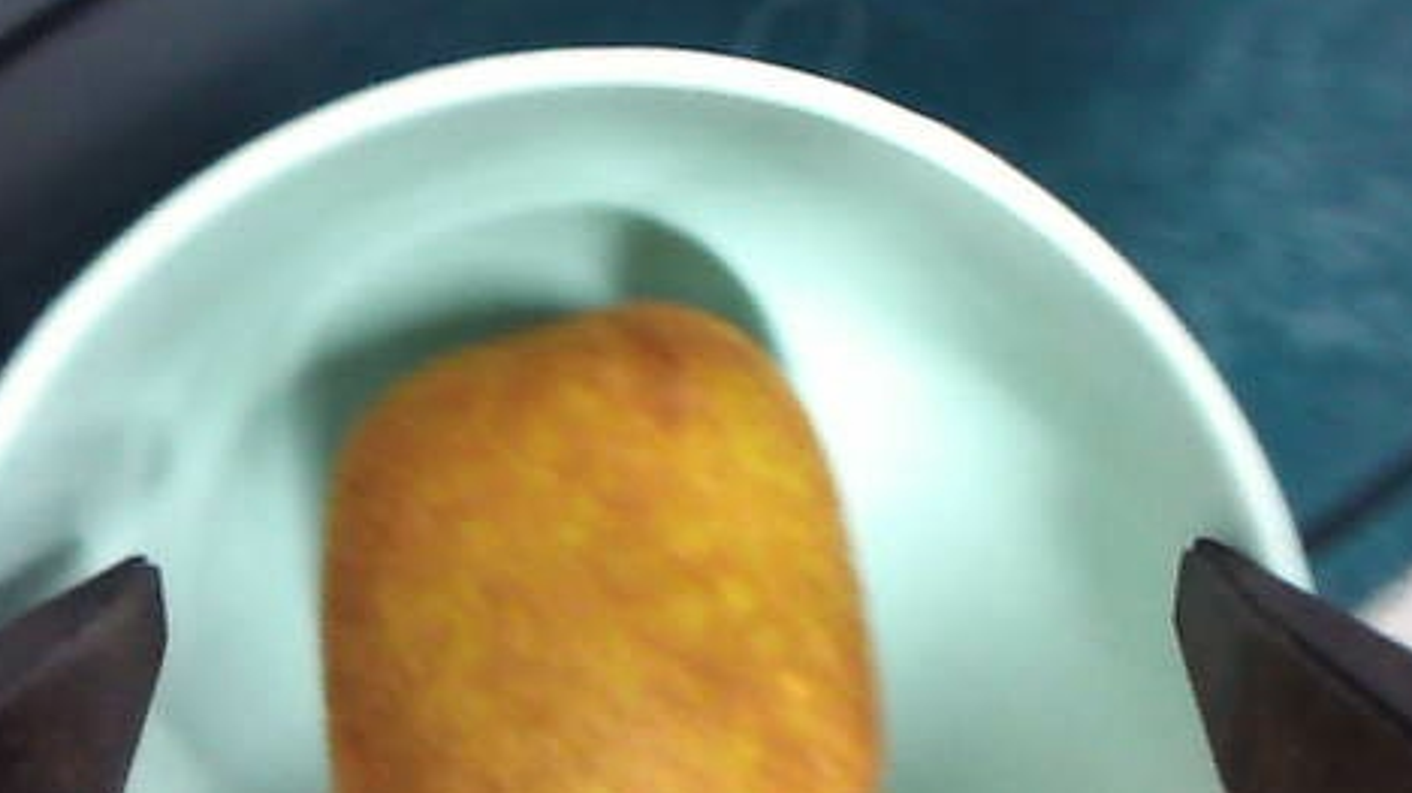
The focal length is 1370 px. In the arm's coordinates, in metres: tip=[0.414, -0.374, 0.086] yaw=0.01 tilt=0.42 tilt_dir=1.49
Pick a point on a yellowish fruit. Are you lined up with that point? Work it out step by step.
Yellowish fruit: at (598, 634)
Going straight down, the gripper lands at: (688, 580)
Gap right in the picture ≈ -0.008 m
Gap up in the picture ≈ -0.005 m
Picture right, in the arm's axes = (cos(yaw), sin(yaw)) = (cos(0.01), sin(0.01)) = (1.000, 0.010)
Picture up, in the arm's axes = (-sin(yaw), cos(yaw)) = (-0.010, 1.000)
Move = gap right · picture right + gap up · picture up = -0.008 · (1.000, 0.010) + (-0.005) · (-0.010, 1.000) = (-0.008, -0.005) m
Target = tip + move = (0.414, -0.374) + (-0.008, -0.005) = (0.406, -0.379) m
Length of the move = √((-0.008)² + (-0.005)²) = 0.009 m
Lined up (within 0.02 m)? 0.009 < 0.02, so yes
